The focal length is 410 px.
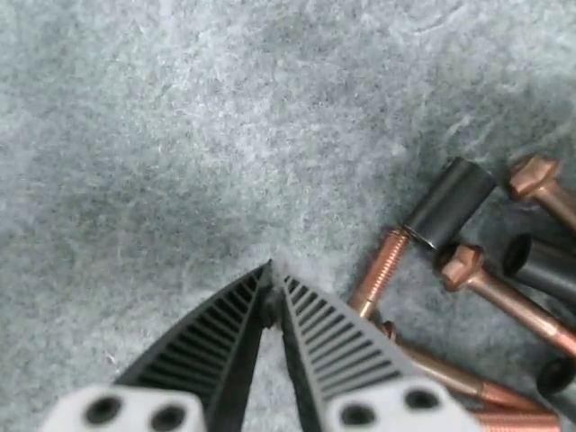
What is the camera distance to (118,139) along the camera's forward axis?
6.86 inches

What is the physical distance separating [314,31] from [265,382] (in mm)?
144

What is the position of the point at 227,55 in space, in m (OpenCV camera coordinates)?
(-0.025, -0.067, 0.171)

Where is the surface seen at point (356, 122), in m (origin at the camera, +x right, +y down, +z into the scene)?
(0.028, -0.037, 0.164)

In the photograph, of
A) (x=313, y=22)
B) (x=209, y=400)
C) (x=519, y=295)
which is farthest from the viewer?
(x=313, y=22)

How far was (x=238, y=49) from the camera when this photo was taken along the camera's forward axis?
0.171 m

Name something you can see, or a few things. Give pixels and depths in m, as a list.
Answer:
- threaded bolt (380, 271): 0.154 m
- sleeve (448, 202): 0.146 m

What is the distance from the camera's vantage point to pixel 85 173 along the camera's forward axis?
175 millimetres

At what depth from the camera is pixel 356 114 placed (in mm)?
164

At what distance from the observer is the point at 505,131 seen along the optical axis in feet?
0.519

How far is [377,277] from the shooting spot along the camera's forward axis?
154 millimetres

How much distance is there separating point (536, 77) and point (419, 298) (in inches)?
3.81

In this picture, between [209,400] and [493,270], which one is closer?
[209,400]

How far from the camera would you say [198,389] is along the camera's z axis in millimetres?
83

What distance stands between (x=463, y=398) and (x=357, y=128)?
0.111 metres

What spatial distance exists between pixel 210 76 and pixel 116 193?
0.209 feet

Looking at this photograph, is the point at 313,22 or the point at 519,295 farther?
the point at 313,22

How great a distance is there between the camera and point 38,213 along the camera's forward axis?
177 mm
